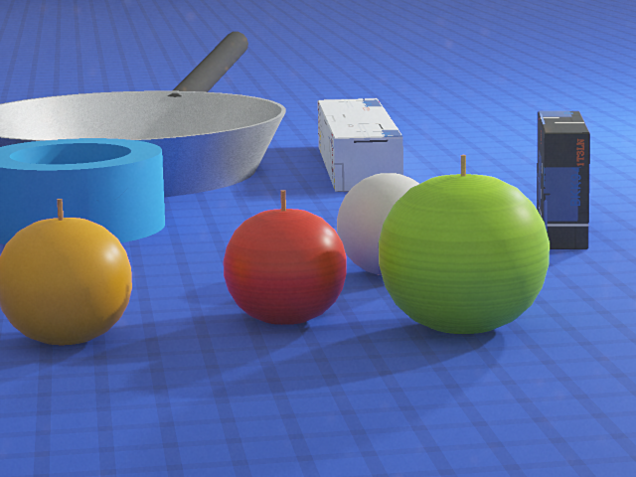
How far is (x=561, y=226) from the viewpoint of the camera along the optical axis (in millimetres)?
977

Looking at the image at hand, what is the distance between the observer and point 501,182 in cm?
80.3

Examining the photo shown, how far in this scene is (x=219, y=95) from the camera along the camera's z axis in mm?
1325

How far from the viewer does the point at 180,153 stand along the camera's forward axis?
1.134m

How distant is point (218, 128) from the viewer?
1313 millimetres

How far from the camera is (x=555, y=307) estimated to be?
858 millimetres

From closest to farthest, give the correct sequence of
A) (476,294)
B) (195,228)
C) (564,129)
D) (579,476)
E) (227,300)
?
(579,476), (476,294), (227,300), (564,129), (195,228)

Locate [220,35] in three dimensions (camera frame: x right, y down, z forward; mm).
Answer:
(-127, -264, 2179)

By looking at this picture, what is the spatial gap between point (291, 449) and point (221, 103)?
0.689 meters

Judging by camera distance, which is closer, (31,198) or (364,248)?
(364,248)

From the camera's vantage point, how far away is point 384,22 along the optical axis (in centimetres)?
230.0

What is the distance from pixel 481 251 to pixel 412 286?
0.123 ft

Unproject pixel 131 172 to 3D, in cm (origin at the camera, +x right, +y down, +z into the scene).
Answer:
(-11.3, -4.0, 101.8)

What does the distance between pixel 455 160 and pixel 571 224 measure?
300mm

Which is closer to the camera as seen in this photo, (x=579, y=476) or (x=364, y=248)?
(x=579, y=476)

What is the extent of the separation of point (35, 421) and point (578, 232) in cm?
39.5

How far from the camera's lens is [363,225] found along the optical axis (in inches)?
35.46
